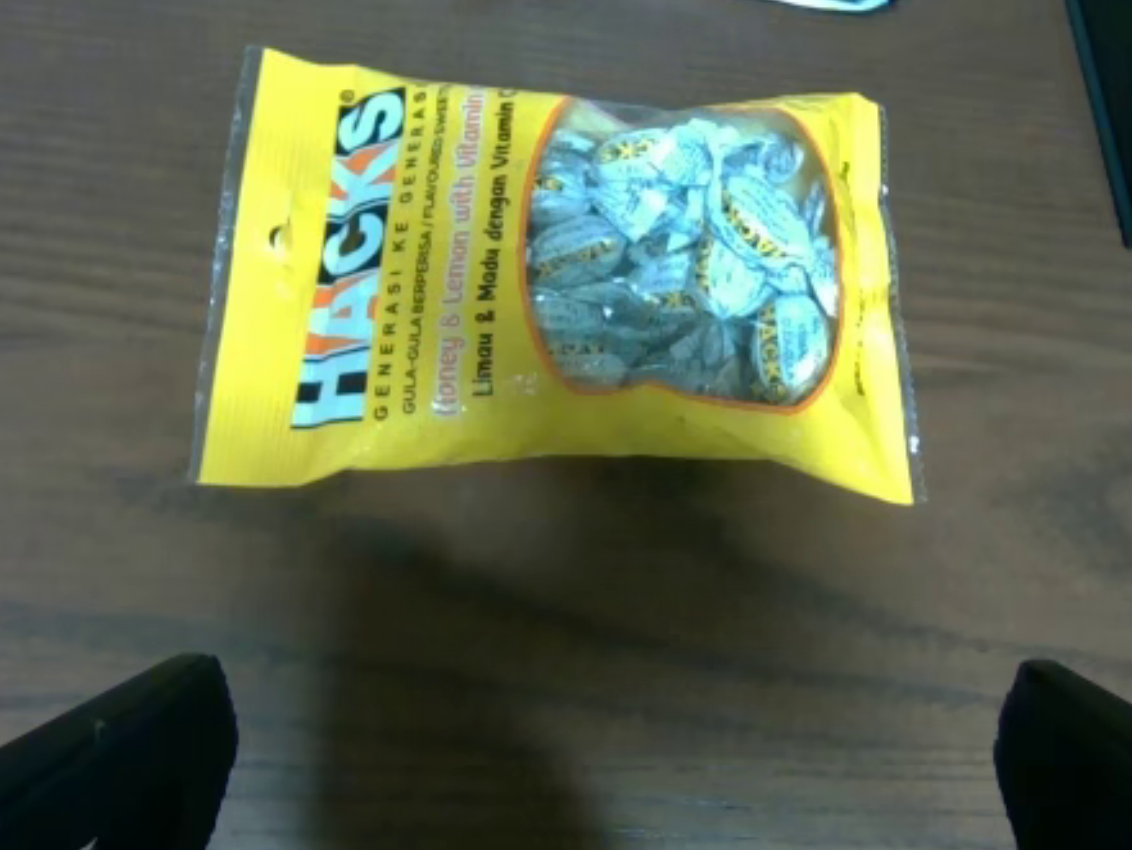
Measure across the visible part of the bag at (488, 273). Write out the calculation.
True span ≈ 16.6 cm
Endpoints: (216, 266), (894, 284)
Span in pixels = √((894 − 216)² + (284 − 266)²) = 678 px
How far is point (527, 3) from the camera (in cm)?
25.7
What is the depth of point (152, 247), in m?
0.217
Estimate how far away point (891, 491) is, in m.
0.196
